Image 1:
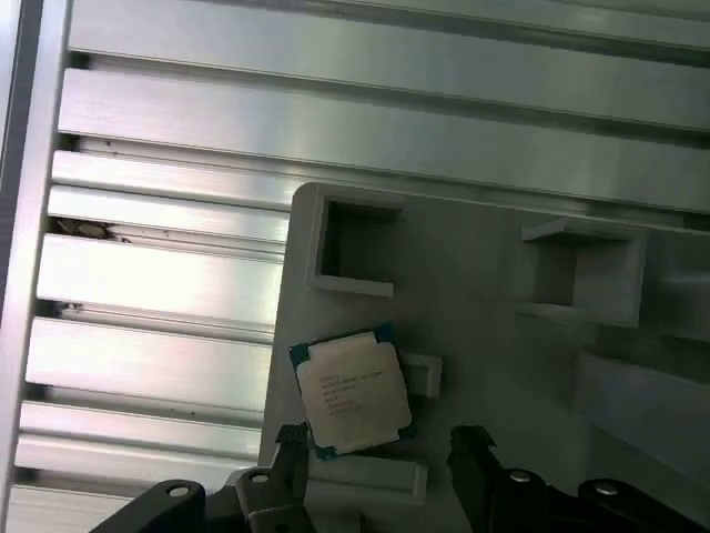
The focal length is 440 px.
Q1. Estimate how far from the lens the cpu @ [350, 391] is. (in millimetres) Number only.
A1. 185

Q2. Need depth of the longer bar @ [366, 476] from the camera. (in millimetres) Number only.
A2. 190

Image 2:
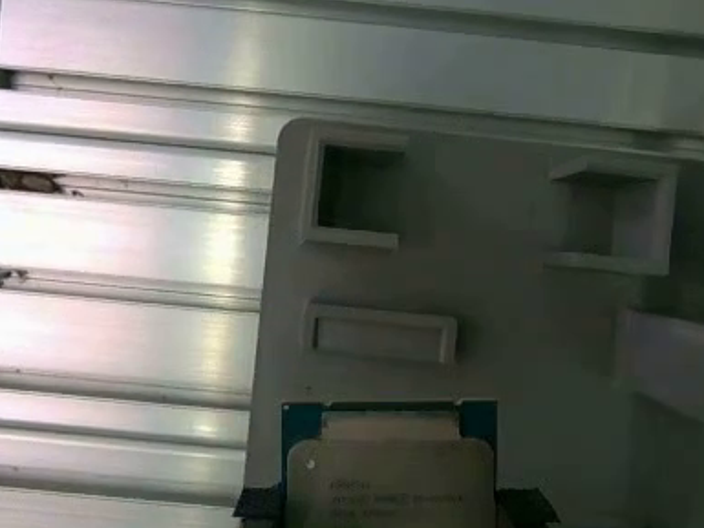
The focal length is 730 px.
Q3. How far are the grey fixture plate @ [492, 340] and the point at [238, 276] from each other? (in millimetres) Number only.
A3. 103

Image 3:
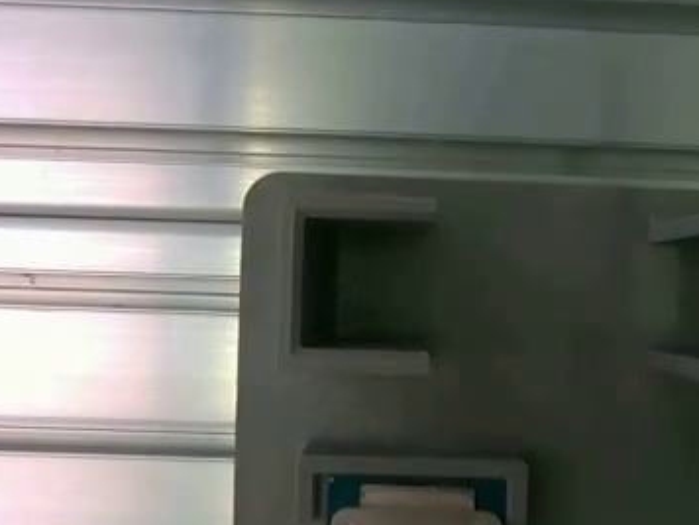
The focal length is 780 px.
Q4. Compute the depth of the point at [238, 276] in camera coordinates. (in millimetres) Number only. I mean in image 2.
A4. 286

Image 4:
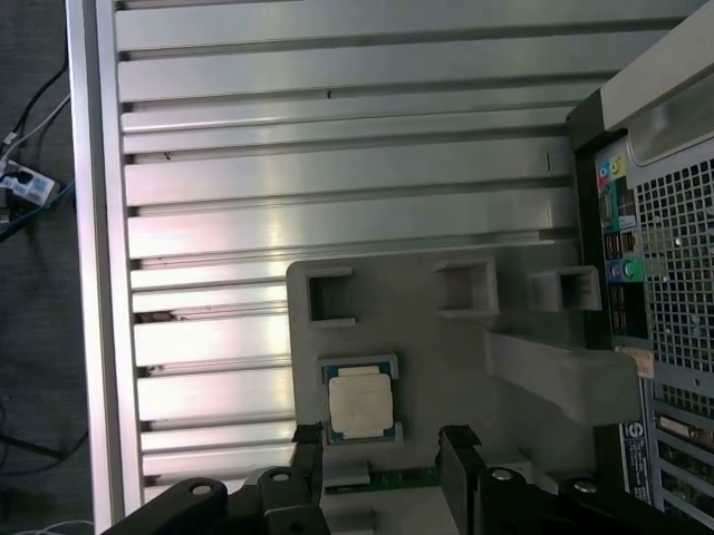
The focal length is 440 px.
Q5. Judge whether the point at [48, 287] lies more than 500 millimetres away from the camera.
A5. Yes

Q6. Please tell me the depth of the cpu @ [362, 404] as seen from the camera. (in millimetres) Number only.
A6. 303

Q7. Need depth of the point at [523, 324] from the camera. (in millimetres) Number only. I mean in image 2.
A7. 284

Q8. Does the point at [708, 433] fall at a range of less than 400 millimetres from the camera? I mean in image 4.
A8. Yes

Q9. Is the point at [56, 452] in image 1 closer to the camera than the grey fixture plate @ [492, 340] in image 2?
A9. Yes

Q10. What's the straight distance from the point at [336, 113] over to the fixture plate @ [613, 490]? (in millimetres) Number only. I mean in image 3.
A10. 125

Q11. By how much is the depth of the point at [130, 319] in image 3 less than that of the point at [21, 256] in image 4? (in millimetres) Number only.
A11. 912

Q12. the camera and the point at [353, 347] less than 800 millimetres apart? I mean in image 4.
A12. Yes

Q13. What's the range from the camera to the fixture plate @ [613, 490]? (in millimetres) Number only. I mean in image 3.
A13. 200

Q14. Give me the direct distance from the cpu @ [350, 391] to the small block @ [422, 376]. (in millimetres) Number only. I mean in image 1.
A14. 32

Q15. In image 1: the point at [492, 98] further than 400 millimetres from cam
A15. No

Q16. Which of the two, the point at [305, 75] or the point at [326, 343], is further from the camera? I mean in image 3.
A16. point at [305, 75]

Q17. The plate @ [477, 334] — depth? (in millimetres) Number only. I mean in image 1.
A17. 201

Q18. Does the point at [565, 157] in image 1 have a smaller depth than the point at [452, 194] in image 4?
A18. Yes

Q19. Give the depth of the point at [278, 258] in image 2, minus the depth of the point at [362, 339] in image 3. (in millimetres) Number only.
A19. 79

